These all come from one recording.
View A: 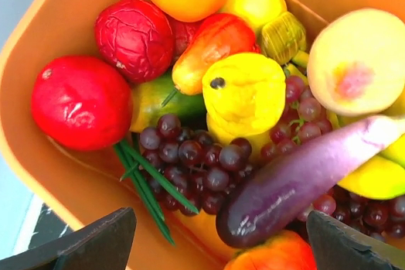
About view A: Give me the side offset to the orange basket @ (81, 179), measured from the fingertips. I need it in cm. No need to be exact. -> left: 12 centimetres
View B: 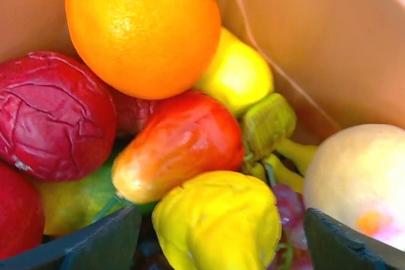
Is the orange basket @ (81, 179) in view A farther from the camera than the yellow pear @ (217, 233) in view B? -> yep
